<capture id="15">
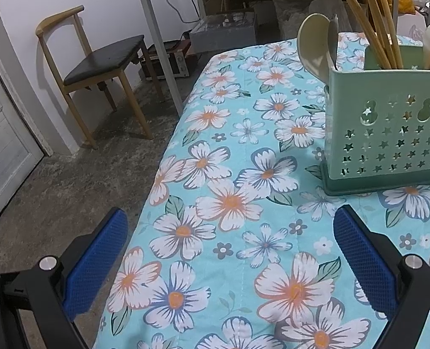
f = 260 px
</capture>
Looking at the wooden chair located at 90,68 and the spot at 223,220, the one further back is the wooden chair located at 90,68.
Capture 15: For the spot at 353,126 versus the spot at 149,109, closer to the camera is the spot at 353,126.
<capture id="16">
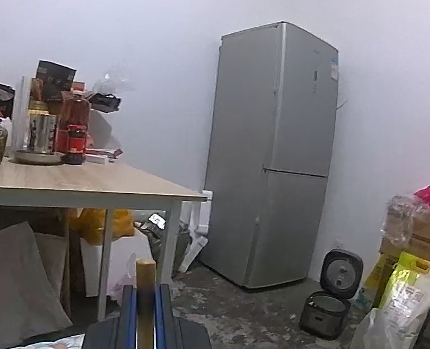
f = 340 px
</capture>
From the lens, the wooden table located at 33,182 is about 682 mm away.
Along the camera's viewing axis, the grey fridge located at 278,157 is 1947 mm out.
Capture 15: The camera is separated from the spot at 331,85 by 177 mm.
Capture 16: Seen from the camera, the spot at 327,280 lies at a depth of 1755 mm.
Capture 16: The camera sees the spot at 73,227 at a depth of 1624 mm.
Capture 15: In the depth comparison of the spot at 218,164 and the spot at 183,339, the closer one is the spot at 183,339.
